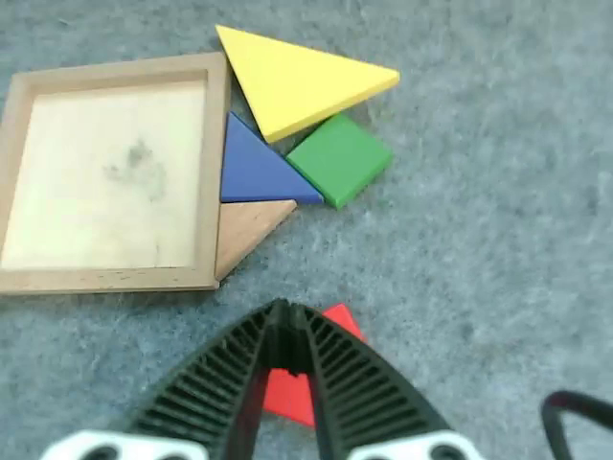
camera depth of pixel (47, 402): 18 cm.
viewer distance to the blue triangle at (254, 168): 20 cm.
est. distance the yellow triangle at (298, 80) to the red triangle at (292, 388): 14 cm.
